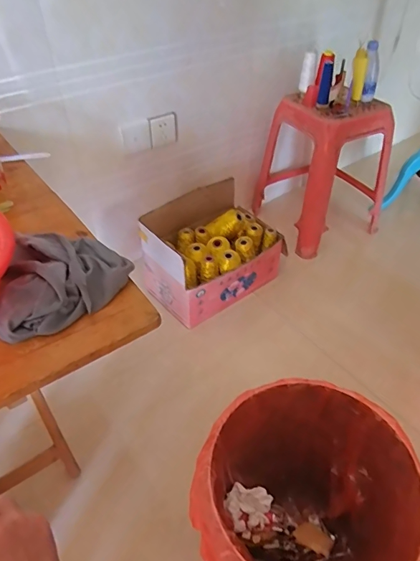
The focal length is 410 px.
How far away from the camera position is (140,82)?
1050 mm

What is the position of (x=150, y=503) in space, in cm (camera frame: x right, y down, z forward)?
(-12.7, 47.3, 87.4)

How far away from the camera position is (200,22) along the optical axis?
1.086m

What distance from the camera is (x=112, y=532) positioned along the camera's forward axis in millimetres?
828

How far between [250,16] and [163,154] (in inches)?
17.90

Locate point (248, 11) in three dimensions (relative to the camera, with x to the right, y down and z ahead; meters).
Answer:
(0.107, -0.754, 1.152)

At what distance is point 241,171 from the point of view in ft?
4.828

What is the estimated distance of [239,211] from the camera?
126.1cm

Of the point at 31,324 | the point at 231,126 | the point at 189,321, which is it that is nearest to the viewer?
the point at 31,324

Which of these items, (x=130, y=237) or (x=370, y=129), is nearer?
(x=370, y=129)

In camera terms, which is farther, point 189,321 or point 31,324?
point 189,321

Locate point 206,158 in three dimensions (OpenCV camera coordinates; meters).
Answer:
(-0.011, -0.400, 1.345)

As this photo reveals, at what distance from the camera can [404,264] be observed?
172.2 centimetres

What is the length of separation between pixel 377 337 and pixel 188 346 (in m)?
0.648

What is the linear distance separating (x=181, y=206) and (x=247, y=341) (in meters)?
0.436

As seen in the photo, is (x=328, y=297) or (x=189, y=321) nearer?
(x=189, y=321)

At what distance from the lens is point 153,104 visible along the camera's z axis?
3.643 ft

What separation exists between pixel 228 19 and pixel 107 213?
2.099 ft

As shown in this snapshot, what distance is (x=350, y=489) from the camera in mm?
721

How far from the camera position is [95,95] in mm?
1001

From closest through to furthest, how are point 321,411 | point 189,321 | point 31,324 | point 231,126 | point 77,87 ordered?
point 31,324 < point 321,411 < point 77,87 < point 189,321 < point 231,126

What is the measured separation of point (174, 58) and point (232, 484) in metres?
1.020

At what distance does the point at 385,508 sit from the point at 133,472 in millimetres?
515
